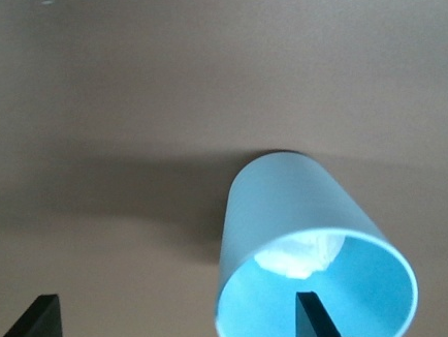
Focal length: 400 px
### How big is the gap between the gripper tips and the blue cup at (270, 262)? Report lengths in millimetres.
65

